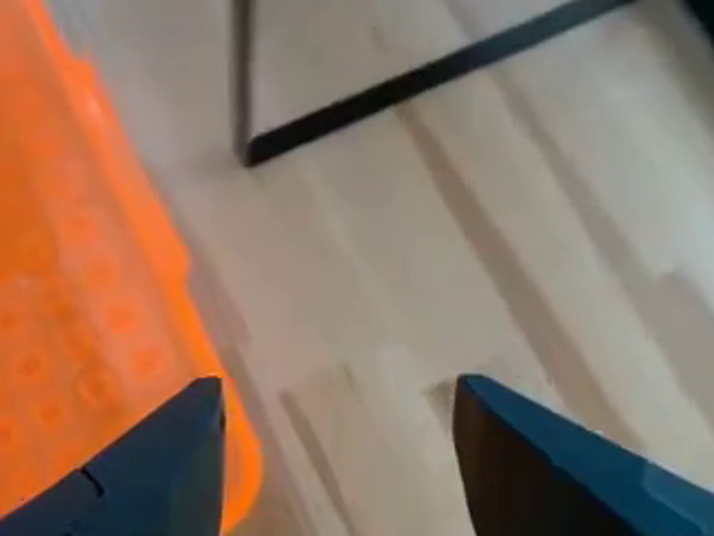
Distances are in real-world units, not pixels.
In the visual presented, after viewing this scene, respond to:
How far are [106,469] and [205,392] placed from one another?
0.085 ft

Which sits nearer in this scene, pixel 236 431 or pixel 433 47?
pixel 236 431

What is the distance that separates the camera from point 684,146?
1.008 ft

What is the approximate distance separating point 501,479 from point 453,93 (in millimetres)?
228

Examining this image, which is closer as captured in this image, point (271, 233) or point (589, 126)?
point (271, 233)

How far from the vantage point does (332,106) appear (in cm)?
28.3

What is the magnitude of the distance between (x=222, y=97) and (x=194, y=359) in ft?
0.340

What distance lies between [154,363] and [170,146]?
8.4cm

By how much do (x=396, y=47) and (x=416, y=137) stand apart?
0.133 ft

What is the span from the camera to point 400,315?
0.264m

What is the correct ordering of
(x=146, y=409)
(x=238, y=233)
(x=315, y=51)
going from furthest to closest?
1. (x=315, y=51)
2. (x=238, y=233)
3. (x=146, y=409)

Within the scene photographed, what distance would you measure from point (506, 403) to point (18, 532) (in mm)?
62

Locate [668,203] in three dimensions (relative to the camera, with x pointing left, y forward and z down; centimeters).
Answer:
(-12.3, 29.8, -2.6)

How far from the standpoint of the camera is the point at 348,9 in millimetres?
297

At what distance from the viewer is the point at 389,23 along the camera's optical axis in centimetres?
29.9

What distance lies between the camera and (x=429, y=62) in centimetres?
29.7

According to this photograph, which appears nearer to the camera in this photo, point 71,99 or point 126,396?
point 126,396

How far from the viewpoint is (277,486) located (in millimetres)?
239

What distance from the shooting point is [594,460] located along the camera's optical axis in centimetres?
7.9

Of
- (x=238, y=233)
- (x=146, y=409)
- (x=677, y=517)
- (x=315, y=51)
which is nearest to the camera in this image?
(x=677, y=517)

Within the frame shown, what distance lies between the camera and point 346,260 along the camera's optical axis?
0.267m

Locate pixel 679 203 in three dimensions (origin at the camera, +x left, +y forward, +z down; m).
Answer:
(-0.128, 0.299, -0.026)

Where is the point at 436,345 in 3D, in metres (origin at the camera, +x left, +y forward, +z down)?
(-0.028, 0.264, 0.029)
